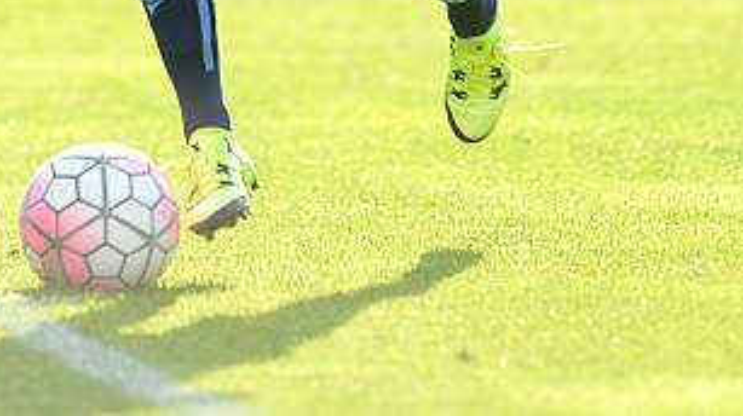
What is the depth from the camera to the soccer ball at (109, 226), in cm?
1285.2
